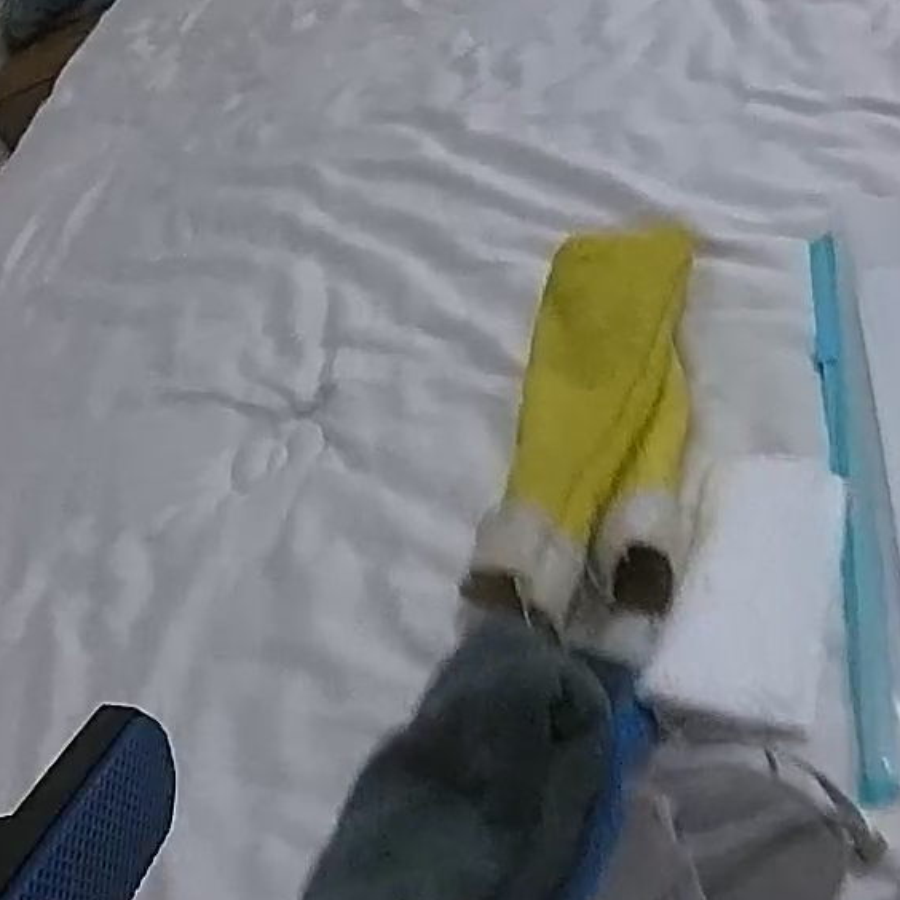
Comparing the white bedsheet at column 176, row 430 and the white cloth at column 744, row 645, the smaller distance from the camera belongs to the white cloth.
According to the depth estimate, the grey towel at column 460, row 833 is 27.9 cm from the camera.
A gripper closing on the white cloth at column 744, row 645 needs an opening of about 4.7 cm.
